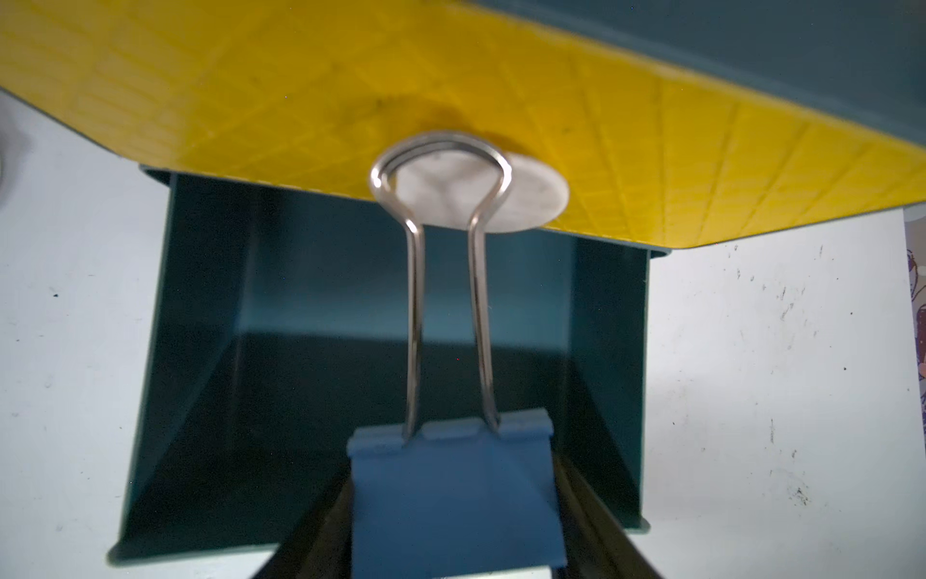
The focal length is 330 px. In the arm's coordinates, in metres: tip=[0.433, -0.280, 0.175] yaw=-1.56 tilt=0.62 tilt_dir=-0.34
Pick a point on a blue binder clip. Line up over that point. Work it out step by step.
Blue binder clip: pixel (451, 506)
Where the gripper would land: (457, 466)
Gap right in the image: about -0.006 m
Gap up in the image: about -0.001 m
Image right, in the arm's axes = (cos(yaw), sin(yaw)) = (cos(-1.56), sin(-1.56)) = (0.011, -1.000)
Image up, in the arm's axes = (-sin(yaw), cos(yaw)) = (1.000, 0.011)
Move = gap right * image right + gap up * image up = -0.006 * (0.011, -1.000) + (-0.001) * (1.000, 0.011) = (-0.001, 0.006) m
Goal = tip + move = (0.433, -0.280) + (-0.001, 0.006) = (0.432, -0.274) m
Length of the move = sqrt((-0.001)^2 + 0.006^2) = 0.006 m
Already lined up (within 0.02 m)? 0.006 < 0.02, so yes
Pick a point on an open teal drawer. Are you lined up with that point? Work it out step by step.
Open teal drawer: pixel (200, 351)
Where the gripper would land: (457, 466)
Gap right in the image: about -0.091 m
Gap up in the image: about 0.028 m
Image right, in the arm's axes = (cos(yaw), sin(yaw)) = (cos(-1.56), sin(-1.56)) = (0.011, -1.000)
Image up, in the arm's axes = (-sin(yaw), cos(yaw)) = (1.000, 0.011)
Move = gap right * image right + gap up * image up = -0.091 * (0.011, -1.000) + 0.028 * (1.000, 0.011) = (0.027, 0.091) m
Goal = tip + move = (0.433, -0.280) + (0.027, 0.091) = (0.460, -0.189) m
Length of the move = sqrt(0.027^2 + 0.091^2) = 0.095 m
Lined up (within 0.02 m)? 0.095 >= 0.02, so no
